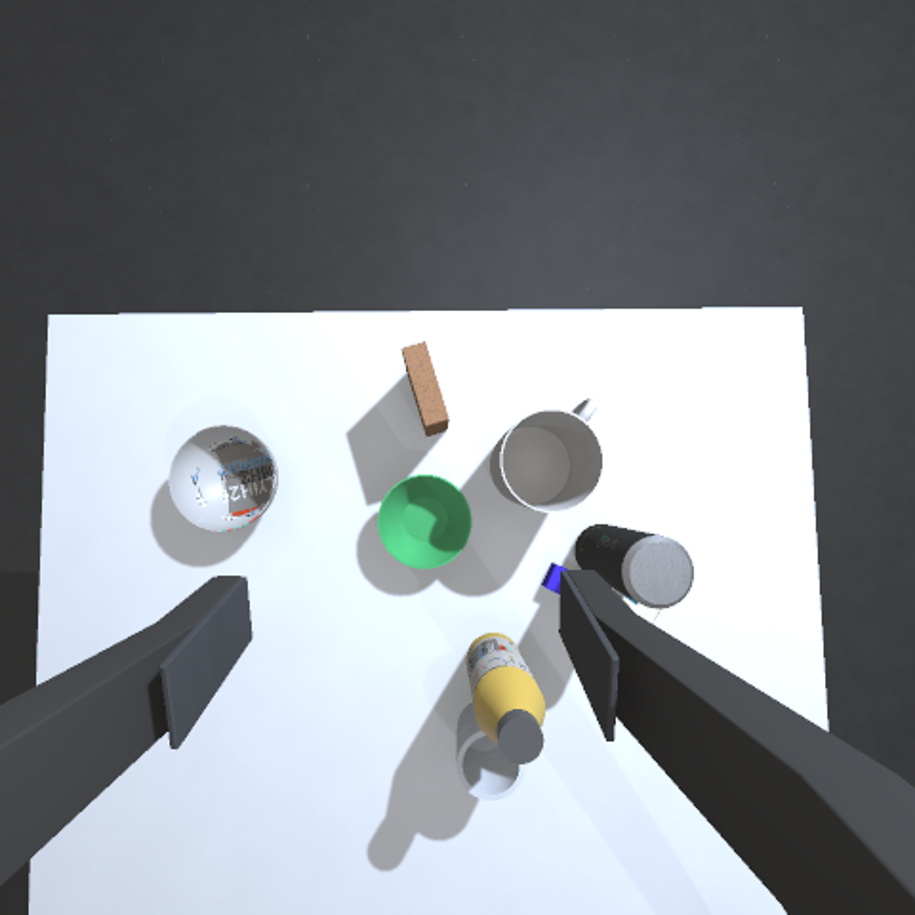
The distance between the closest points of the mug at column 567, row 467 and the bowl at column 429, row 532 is 3cm.
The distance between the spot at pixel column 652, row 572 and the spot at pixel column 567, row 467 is 15cm.
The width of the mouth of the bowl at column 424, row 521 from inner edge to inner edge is 8cm.
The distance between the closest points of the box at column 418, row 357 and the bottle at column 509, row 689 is 20cm.
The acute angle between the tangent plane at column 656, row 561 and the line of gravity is 90 degrees.
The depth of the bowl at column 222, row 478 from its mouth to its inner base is 4cm.
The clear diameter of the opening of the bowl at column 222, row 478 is 9cm.
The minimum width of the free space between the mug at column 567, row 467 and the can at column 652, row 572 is 4cm.
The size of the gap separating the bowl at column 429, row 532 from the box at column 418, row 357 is 4cm.
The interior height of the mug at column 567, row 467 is 9cm.
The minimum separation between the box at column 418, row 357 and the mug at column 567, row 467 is 5cm.
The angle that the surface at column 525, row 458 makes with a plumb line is 90 degrees.
